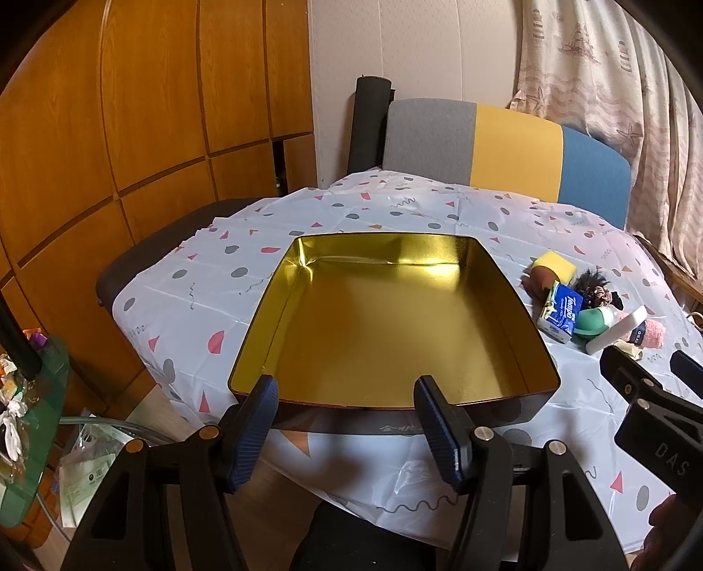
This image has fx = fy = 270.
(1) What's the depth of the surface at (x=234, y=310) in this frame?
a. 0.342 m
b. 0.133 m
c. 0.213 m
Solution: a
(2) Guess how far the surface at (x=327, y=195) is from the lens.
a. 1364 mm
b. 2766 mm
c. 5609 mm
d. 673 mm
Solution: d
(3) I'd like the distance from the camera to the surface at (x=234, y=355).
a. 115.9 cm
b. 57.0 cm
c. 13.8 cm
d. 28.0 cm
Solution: d
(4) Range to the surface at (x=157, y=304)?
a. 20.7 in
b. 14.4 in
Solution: b
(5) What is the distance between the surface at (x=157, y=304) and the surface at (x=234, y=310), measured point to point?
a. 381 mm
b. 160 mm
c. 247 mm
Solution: b
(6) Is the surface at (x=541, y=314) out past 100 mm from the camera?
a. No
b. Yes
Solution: b
